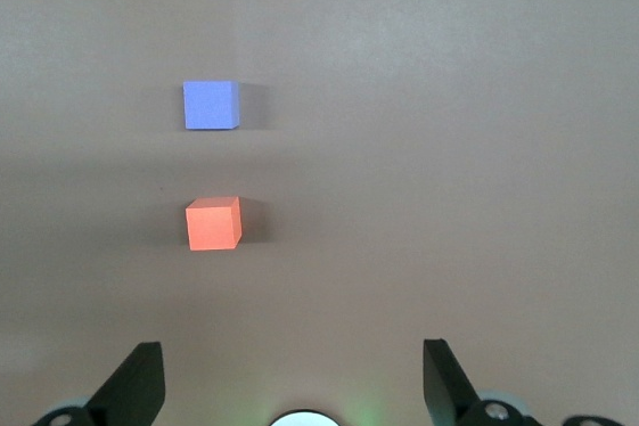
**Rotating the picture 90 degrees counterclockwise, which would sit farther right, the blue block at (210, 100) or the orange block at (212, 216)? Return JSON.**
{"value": "the orange block"}

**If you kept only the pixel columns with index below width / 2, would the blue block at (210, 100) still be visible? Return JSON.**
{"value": "yes"}

